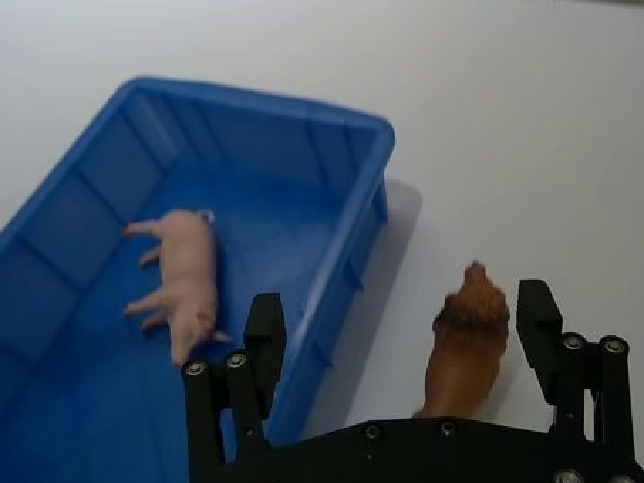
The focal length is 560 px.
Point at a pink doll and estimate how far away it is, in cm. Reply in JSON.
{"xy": [186, 270], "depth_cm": 30.7}
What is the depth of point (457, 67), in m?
0.429
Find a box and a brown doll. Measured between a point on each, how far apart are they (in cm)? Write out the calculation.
Box: pixel (260, 100), depth ≈ 33.1 cm
Brown doll: pixel (472, 335), depth ≈ 24.2 cm
Offset across the image ≈ 15.8 cm
Depth offset = 33.1 − 24.2 = 8.9 cm
Distance = √(offset across the image² + depth offset²) = √(15.8² + 8.9²) = 18.1 cm
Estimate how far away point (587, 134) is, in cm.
37.8
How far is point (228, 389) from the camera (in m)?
0.145
